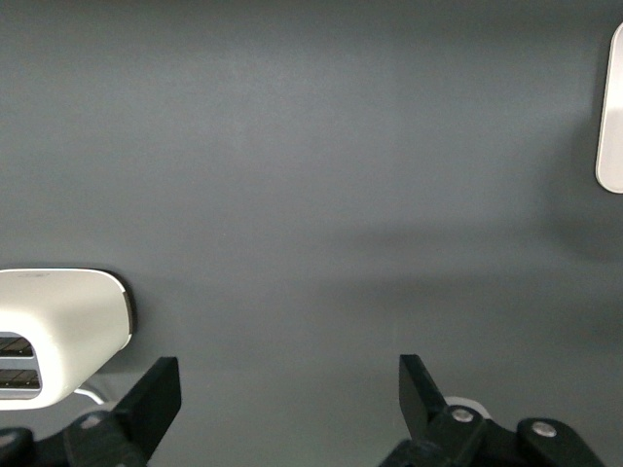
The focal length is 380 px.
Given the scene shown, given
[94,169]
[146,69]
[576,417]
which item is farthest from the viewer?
[576,417]

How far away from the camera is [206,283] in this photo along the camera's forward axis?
1.848ft

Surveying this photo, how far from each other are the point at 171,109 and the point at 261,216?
187 mm

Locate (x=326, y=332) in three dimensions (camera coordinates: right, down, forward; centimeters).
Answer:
(1.8, 14.3, 57.2)

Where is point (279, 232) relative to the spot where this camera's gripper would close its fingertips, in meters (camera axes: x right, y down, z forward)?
(-0.039, -0.070, 0.375)

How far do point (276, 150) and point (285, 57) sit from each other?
4.64 inches

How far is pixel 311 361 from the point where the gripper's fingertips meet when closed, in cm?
44.0

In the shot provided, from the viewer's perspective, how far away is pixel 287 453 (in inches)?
24.70

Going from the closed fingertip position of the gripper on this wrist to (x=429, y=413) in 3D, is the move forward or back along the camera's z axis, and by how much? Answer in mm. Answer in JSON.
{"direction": "back", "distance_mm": 51}

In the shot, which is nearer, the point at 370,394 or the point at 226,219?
the point at 226,219

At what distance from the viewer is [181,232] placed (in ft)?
1.793

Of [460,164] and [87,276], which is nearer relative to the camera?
[460,164]

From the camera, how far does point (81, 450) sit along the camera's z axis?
3.58 inches

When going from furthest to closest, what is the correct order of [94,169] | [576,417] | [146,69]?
[576,417], [94,169], [146,69]

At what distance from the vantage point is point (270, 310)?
569mm

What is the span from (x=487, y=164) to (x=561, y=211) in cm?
12.4

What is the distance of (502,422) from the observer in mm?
594

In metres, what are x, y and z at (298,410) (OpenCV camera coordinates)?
(-0.026, 0.279, 0.607)

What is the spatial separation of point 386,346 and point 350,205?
224 mm

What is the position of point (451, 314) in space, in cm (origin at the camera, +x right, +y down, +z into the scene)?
(20.2, 11.4, 55.6)

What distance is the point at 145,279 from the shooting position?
1.860 ft

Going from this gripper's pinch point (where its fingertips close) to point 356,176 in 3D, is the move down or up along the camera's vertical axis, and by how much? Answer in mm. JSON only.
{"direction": "up", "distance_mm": 146}

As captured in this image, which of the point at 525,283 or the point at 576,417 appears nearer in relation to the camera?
the point at 525,283

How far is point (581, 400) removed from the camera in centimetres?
57.8

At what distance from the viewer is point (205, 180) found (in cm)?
52.7

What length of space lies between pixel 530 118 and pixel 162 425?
21.10 inches

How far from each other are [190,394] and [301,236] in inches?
12.71
